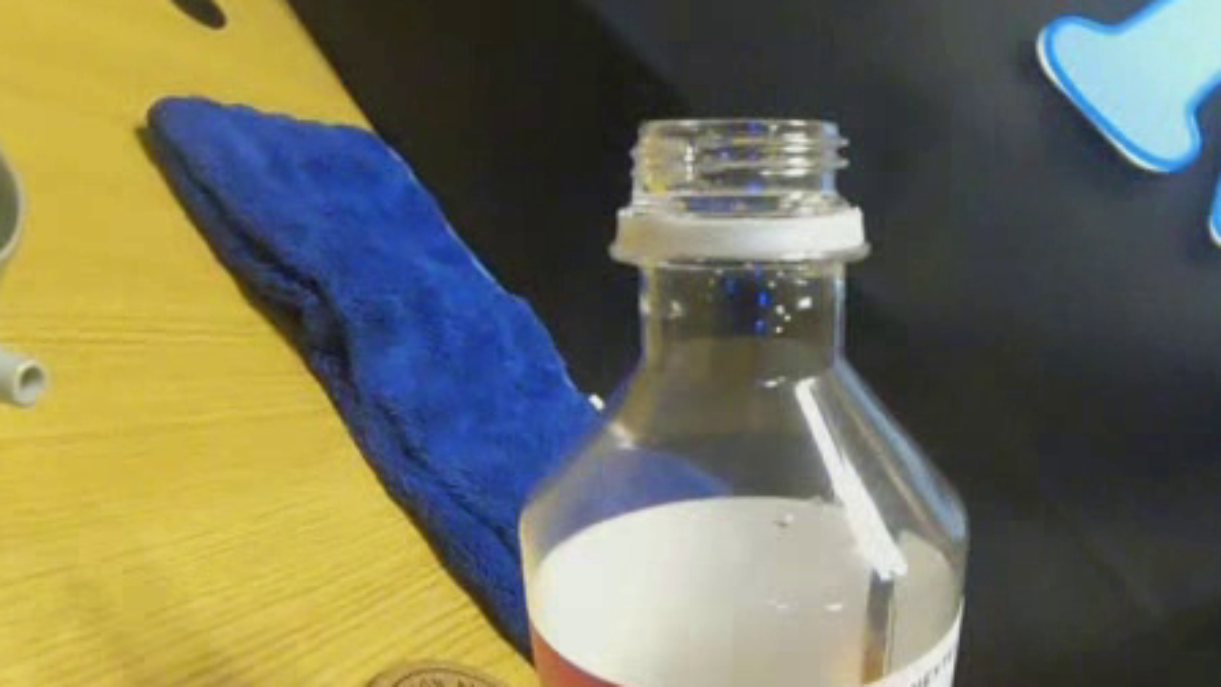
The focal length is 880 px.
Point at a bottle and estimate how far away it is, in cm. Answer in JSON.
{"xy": [739, 532], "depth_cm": 8.8}
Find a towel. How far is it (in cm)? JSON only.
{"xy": [423, 342], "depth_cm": 34.8}
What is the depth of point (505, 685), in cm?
26.0
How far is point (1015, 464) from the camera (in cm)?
46.3
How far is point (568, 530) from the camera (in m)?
0.095
